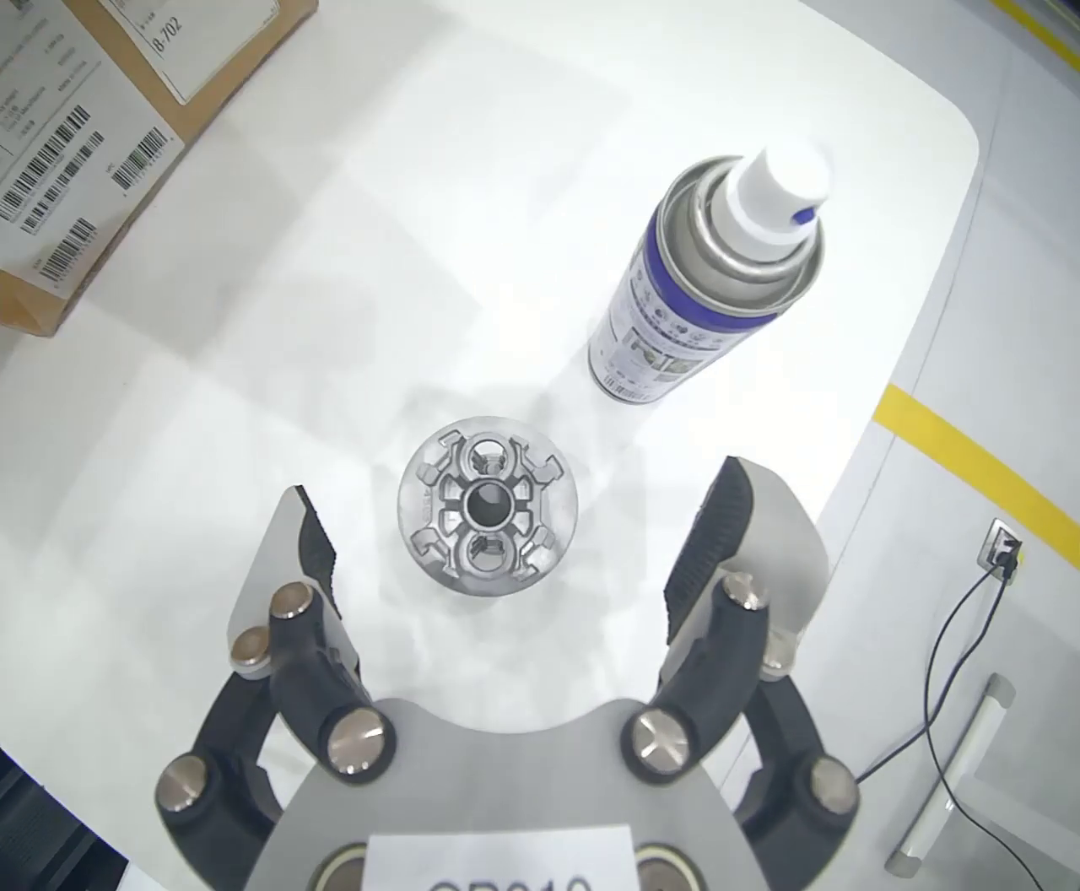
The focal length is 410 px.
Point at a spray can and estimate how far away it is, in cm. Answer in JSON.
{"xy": [707, 281], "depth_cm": 9.8}
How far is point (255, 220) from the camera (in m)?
0.194
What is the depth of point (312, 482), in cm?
18.2
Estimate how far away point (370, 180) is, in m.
0.198
